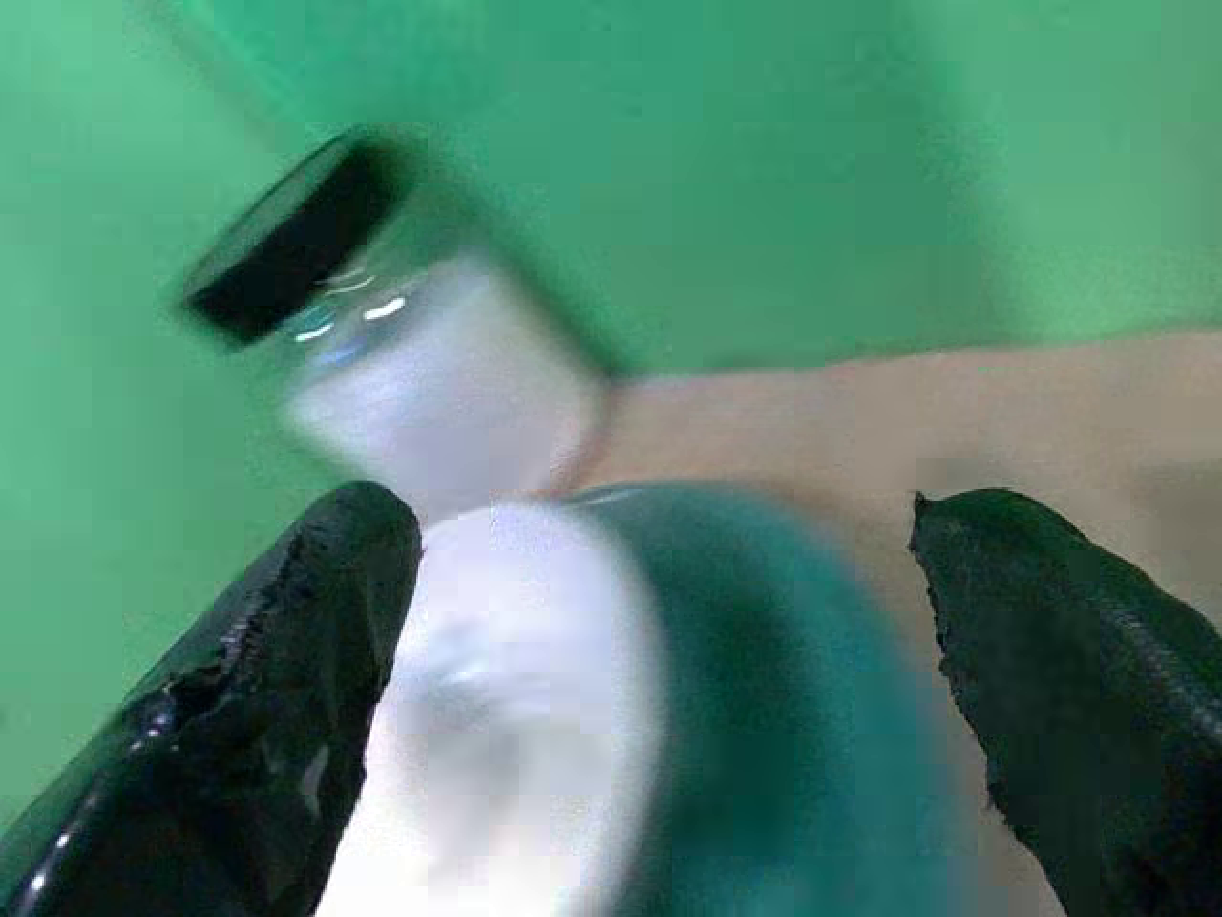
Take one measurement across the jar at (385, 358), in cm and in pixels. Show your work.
Actual size ≈ 11.0 cm
Edges: (300, 433), (505, 255)
Size in the image = √((505 - 300)² + (433 - 255)²) = 271 px
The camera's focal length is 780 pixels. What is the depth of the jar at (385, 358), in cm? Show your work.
Depth = focal length · actual size / size in the image = 780 · 11.0 / 271 = 31.7 cm
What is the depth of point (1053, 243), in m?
0.20
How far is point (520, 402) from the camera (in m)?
0.32
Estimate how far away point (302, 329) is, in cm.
27.8
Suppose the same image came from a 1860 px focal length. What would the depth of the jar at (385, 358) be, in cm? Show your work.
Depth = focal length · actual size / size in the image = 1860 · 11.0 / 271 = 75.5 cm
